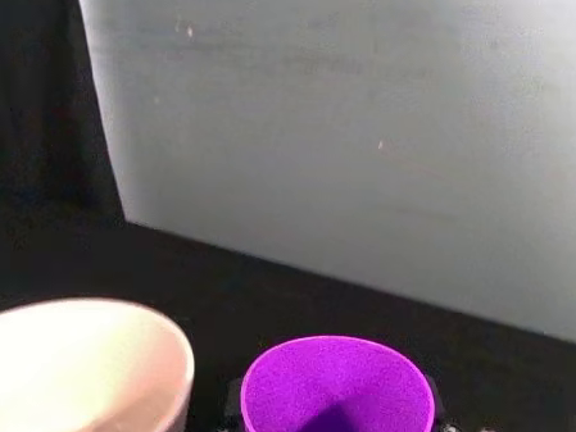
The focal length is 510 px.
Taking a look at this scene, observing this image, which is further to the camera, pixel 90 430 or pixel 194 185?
pixel 194 185

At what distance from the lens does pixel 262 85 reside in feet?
2.517

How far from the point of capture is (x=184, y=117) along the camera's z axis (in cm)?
86.8

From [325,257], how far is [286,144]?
19.3cm

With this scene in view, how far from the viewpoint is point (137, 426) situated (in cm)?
26.5

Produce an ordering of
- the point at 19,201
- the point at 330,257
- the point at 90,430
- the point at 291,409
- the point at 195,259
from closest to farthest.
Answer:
the point at 291,409 → the point at 90,430 → the point at 195,259 → the point at 19,201 → the point at 330,257

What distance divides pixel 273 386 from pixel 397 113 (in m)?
0.571

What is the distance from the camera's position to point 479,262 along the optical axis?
0.696 meters

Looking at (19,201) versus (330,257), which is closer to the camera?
(19,201)

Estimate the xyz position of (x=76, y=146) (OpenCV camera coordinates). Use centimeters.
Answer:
(-36.3, -11.9, 87.0)

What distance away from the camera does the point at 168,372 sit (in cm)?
24.6

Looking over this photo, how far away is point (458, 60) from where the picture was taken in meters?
0.614

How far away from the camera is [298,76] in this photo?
732mm

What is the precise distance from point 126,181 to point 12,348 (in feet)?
2.583

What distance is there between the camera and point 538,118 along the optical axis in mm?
593

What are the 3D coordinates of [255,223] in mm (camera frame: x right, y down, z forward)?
(-55, 13, 872)

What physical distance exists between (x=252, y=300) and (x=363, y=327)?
3.65 inches

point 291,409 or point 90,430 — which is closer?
point 291,409

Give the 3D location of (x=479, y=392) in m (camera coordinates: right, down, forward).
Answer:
(0.120, 0.111, 0.315)

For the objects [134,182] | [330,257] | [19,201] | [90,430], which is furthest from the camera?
[134,182]

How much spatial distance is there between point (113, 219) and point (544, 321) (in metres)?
0.573

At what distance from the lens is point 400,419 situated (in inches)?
6.10

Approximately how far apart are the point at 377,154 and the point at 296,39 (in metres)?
0.200
